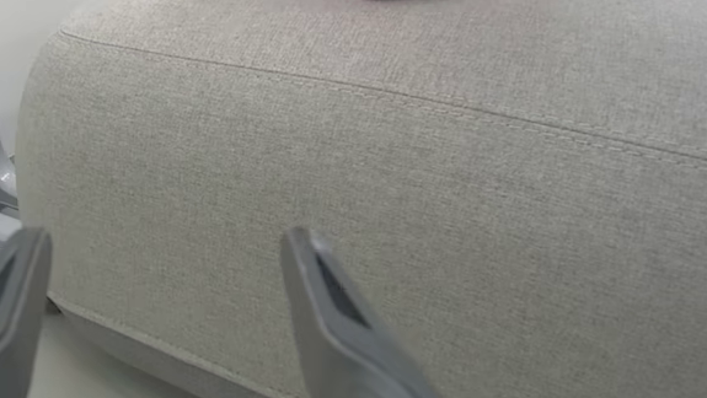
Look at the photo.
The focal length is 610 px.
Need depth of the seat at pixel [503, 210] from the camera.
From where the picture was taken, the seat at pixel [503, 210] is about 316 millimeters away.

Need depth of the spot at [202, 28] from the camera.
From where the picture was taken, the spot at [202, 28] is about 365 millimeters away.

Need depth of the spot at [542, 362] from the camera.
From where the picture was taken, the spot at [542, 362] is about 337 millimeters away.

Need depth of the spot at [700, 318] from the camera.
From where the picture was taken, the spot at [700, 318] is about 308 millimeters away.

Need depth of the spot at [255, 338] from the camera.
From where the picture was taken, the spot at [255, 338] is about 394 millimeters away.

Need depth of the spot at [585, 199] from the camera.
From where the picture was taken, the spot at [585, 199] is about 309 millimeters away.

